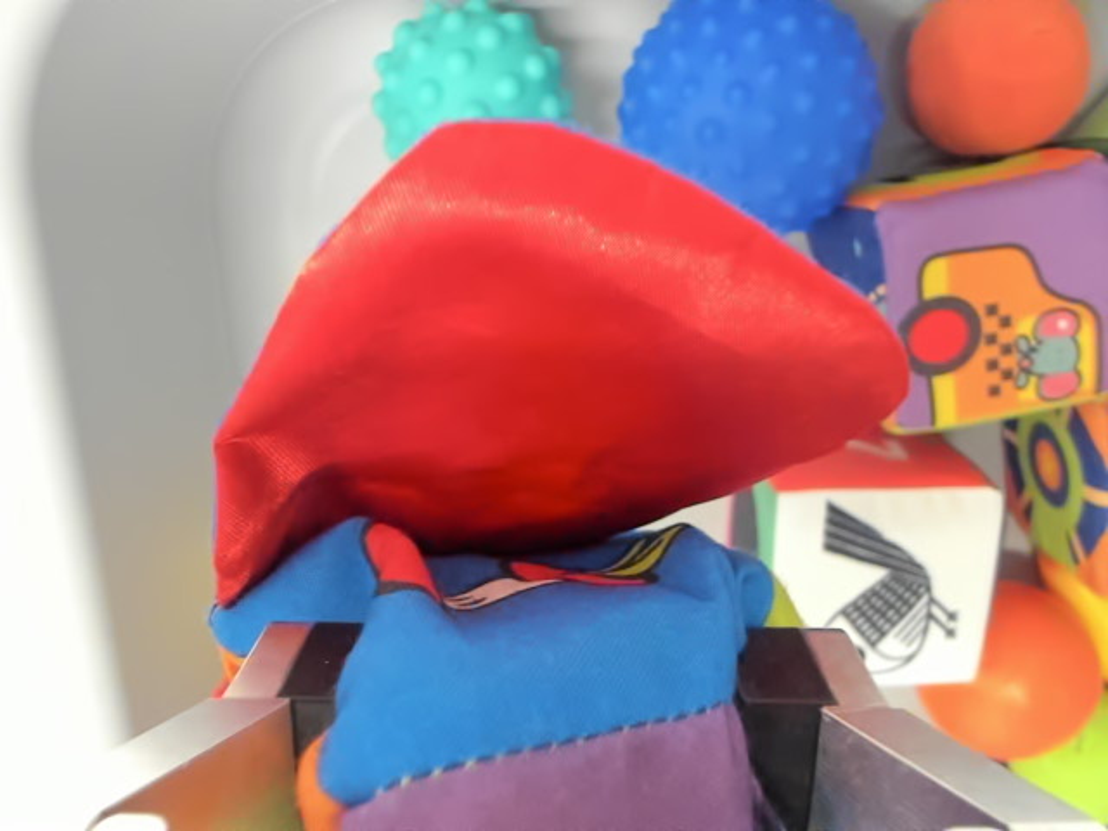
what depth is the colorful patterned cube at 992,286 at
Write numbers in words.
Twenty-seven centimetres.

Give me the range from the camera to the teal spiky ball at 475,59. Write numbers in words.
Twenty-eight centimetres.

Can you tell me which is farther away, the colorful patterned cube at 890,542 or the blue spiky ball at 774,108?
The colorful patterned cube.

